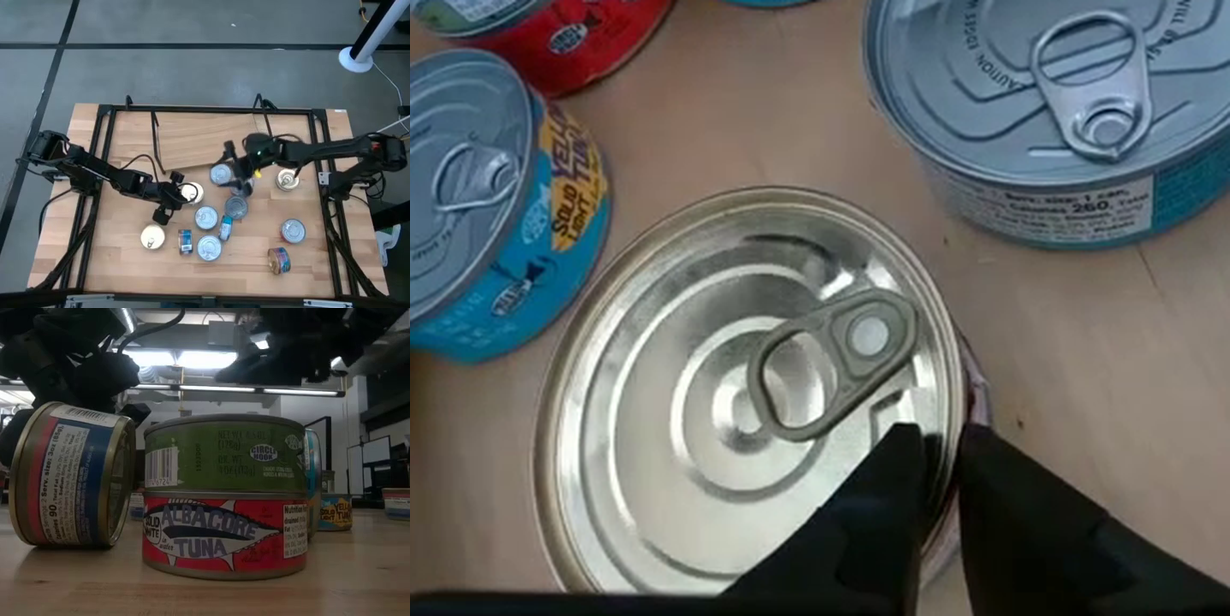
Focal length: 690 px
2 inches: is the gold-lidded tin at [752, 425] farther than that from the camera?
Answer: yes
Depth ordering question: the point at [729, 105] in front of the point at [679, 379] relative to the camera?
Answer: no
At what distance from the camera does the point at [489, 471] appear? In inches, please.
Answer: 7.9 inches
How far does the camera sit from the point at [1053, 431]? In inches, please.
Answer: 5.5 inches
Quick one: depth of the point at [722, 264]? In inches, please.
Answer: 5.3 inches
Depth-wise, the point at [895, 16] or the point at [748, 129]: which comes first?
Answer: the point at [895, 16]
